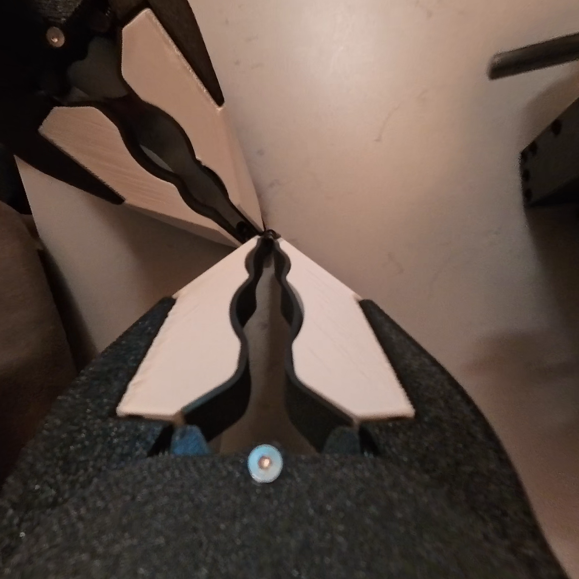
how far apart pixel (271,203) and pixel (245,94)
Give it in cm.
7.0
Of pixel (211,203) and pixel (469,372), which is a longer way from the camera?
pixel (211,203)
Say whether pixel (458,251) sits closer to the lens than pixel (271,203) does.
Yes.
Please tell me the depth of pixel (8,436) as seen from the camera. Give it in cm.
16.2
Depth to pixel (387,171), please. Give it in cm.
15.0
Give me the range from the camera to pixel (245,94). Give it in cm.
17.3
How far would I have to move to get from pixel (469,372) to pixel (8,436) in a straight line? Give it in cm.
23.6
